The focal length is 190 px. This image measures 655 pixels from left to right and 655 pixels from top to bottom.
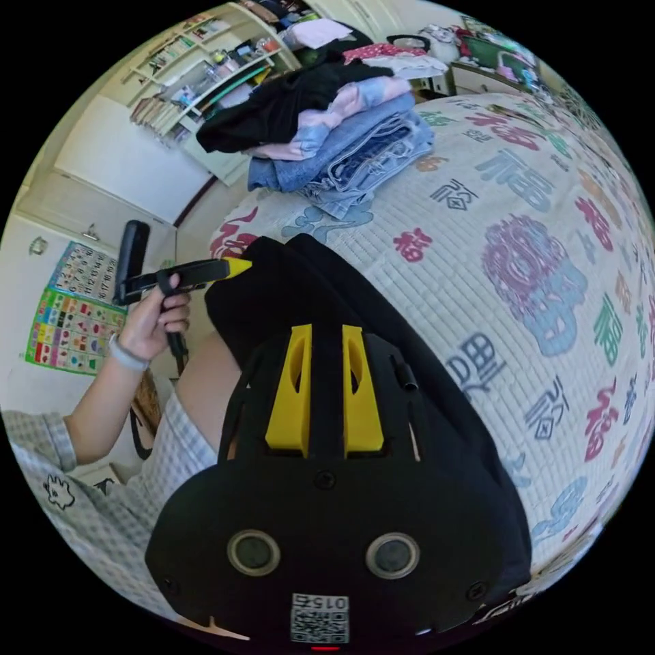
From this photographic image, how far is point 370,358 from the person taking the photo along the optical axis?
9.2 centimetres

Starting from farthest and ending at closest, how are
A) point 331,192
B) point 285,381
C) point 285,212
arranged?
point 285,212
point 331,192
point 285,381

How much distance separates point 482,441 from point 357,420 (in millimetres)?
192

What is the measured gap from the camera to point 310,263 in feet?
0.790

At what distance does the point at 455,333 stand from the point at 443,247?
10.7 cm

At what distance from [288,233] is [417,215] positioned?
0.206 m

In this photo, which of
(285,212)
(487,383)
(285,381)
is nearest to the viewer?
(285,381)

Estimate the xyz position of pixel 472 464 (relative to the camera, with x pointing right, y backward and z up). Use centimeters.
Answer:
(15.4, -14.2, -14.1)

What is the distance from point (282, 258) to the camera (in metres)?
0.249

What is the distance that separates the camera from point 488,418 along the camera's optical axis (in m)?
0.153

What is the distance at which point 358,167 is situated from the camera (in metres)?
0.196

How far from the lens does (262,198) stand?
340 mm

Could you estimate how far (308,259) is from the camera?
24.6 cm

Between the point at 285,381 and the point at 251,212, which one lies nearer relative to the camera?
the point at 285,381

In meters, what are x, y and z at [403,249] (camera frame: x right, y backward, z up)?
(0.093, -0.218, 0.105)

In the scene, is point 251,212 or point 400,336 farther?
point 251,212

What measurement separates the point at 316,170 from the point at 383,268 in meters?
0.147

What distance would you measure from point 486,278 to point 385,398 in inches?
8.19

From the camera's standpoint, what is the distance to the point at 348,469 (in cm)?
4.7

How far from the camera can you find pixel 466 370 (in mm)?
173

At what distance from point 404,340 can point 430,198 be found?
0.207m

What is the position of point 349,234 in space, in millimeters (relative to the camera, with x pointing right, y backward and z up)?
(29, -252, 140)

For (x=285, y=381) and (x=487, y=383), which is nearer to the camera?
(x=285, y=381)
